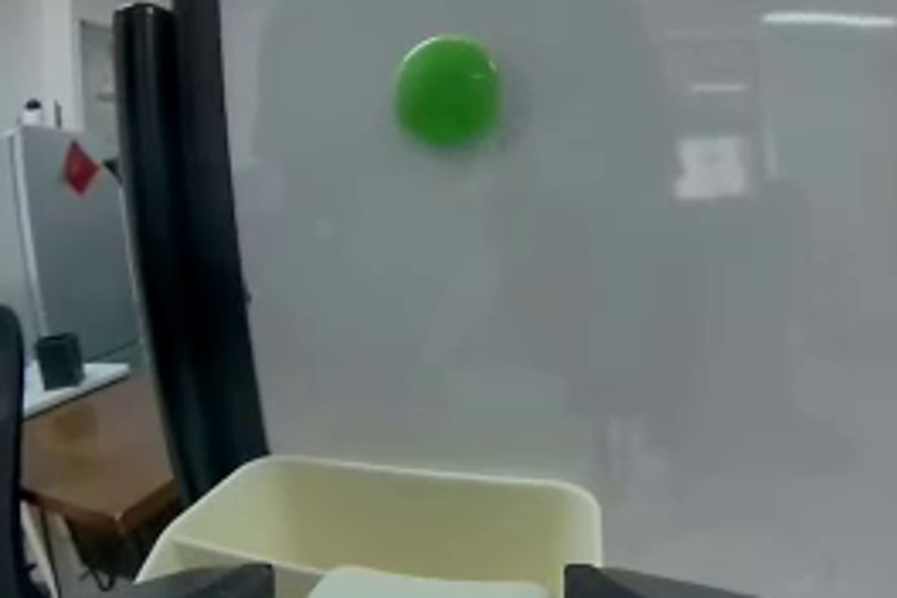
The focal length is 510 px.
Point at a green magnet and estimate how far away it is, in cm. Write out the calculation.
Location: (450, 86)
Endpoints: (448, 35), (448, 151)
Span in the image = 151 - 35 = 116 px
Actual span ~ 3.5 cm
Depth = focal length * actual span / span in the image = 510 * 3.5 / 116 = 15.4 cm
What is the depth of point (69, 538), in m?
0.876
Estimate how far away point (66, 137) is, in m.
1.797
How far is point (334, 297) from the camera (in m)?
0.176
